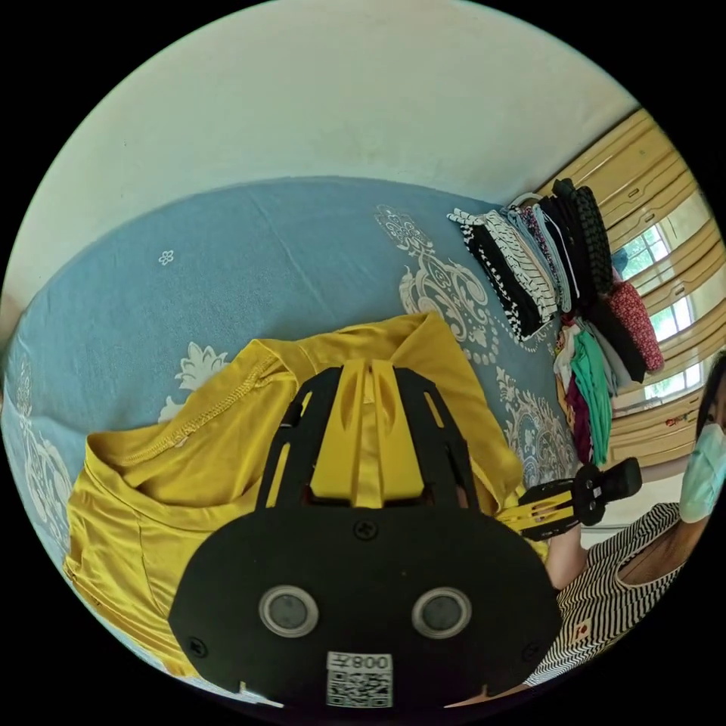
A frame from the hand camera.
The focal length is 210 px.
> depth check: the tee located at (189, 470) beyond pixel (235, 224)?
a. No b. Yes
a. No
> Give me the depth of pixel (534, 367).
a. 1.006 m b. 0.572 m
b. 0.572 m
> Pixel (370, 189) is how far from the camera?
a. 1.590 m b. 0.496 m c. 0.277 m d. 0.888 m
b. 0.496 m
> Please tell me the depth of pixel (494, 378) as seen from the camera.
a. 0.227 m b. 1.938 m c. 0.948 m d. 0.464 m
d. 0.464 m
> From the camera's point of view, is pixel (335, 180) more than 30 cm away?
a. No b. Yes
b. Yes
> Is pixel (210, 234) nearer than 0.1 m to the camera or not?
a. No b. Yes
a. No
